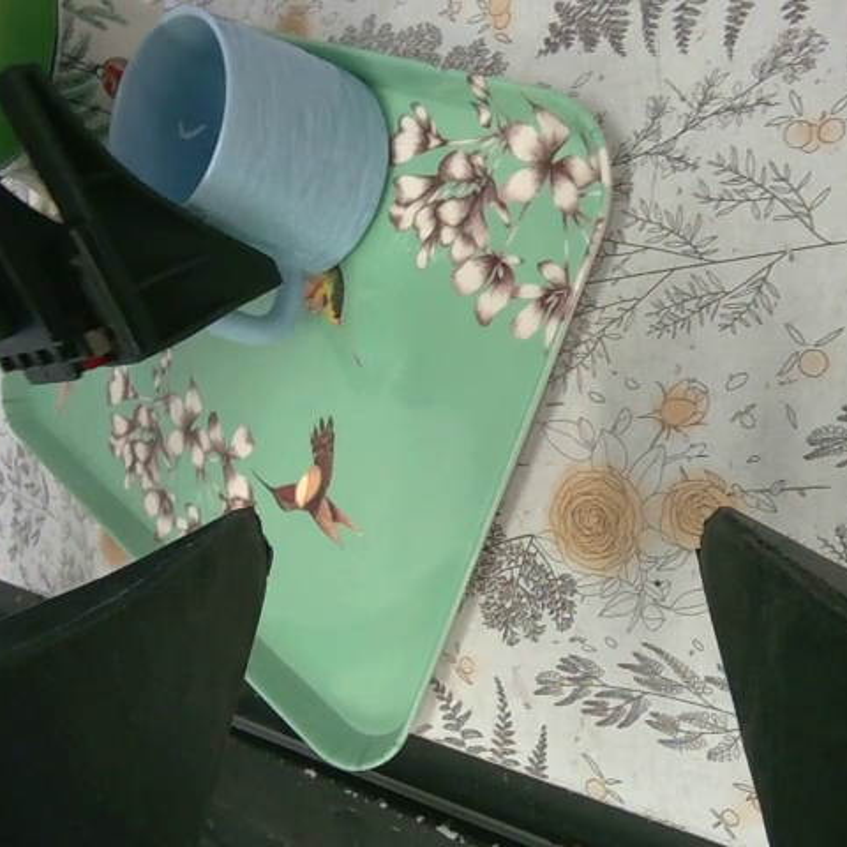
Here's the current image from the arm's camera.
[request] To tow the light blue mug toward the nearer side edge of the picture, do you pull it left?
[reply] yes
[request] If this photo were flipped vertically, which side would the light blue mug be on, left or right?
[reply] left
